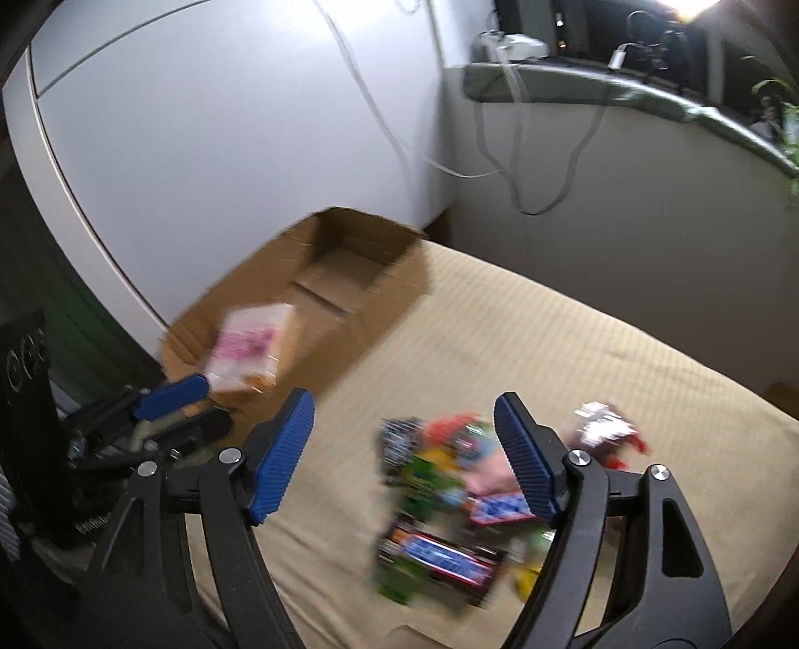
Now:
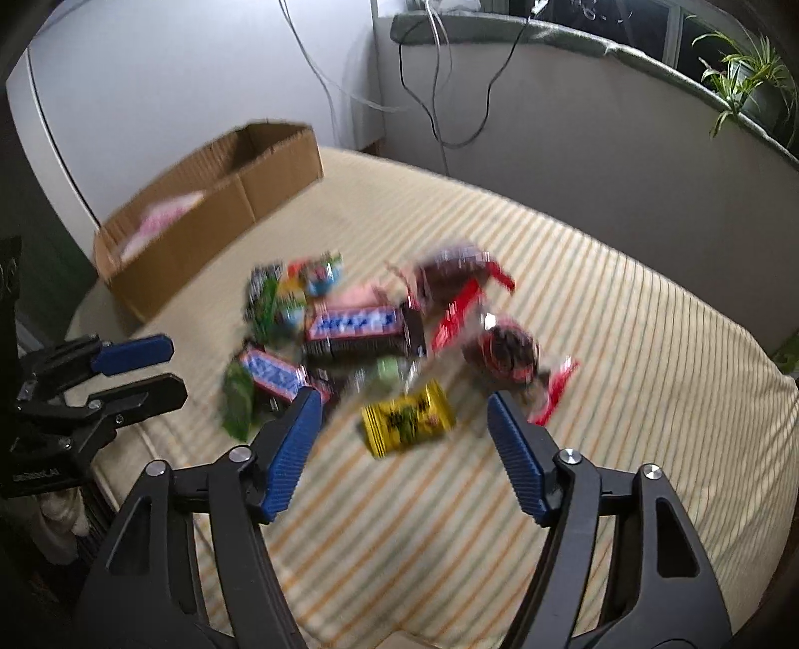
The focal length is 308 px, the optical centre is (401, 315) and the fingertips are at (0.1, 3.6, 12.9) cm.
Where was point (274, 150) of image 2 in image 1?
[390, 273]
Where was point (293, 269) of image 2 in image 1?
[440, 435]
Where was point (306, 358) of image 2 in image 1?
[469, 537]
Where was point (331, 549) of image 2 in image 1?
out of view
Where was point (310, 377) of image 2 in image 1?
[475, 554]
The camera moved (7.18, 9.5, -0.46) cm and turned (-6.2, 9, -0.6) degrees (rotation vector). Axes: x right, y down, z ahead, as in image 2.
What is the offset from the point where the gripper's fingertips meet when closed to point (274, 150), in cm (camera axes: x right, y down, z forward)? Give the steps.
Same point in image 1: (390, 273)
Lens distortion: too large to triangulate
Depth ~ 24.1 cm
Right of the camera ~ -11.9 cm
Down from the camera ~ -15.6 cm
From the fingertips = (right, down, depth) - fingertips = (-11.9, -15.6, 24.1) - (0.1, 3.6, 12.9) = (-12.0, -19.2, 11.2) cm
Between the fingers? no
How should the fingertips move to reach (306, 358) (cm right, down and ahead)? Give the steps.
Same point in image 1: (469, 537)
Lens distortion: too large to triangulate
Depth ~ 17.9 cm
Right of the camera ~ -5.8 cm
Down from the camera ~ 2.6 cm
From the fingertips = (right, down, depth) - fingertips = (-5.8, 2.6, 17.9) - (0.1, 3.6, 12.9) = (-5.9, -1.0, 5.0) cm
Between the fingers? no
